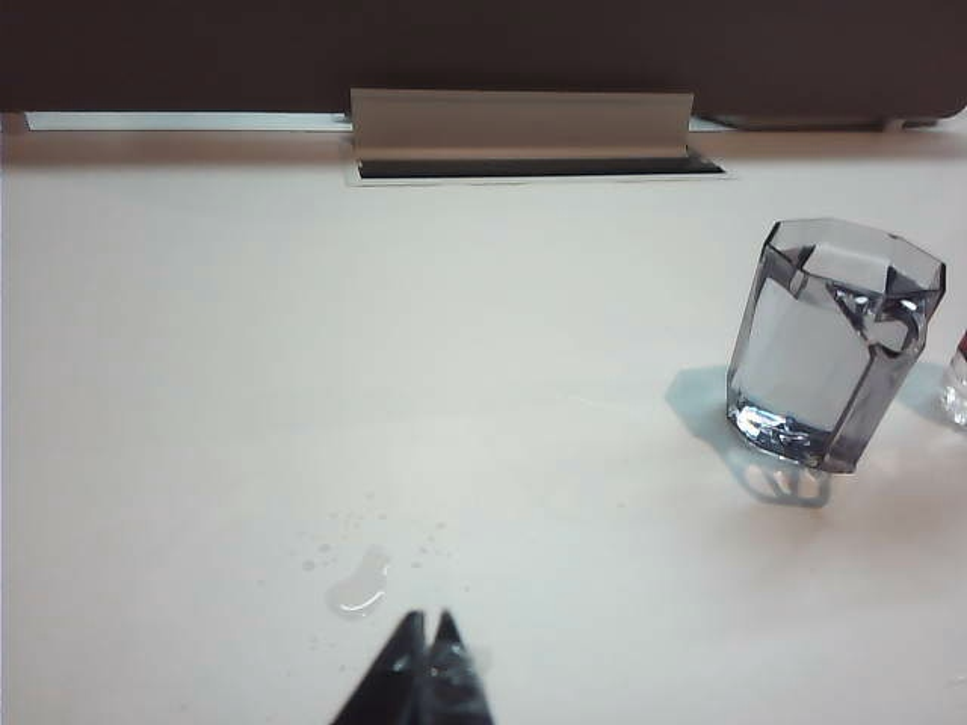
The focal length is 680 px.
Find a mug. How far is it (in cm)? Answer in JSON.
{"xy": [828, 343], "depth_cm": 29.8}
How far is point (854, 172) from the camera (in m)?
0.756
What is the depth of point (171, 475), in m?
0.313
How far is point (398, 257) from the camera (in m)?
0.510
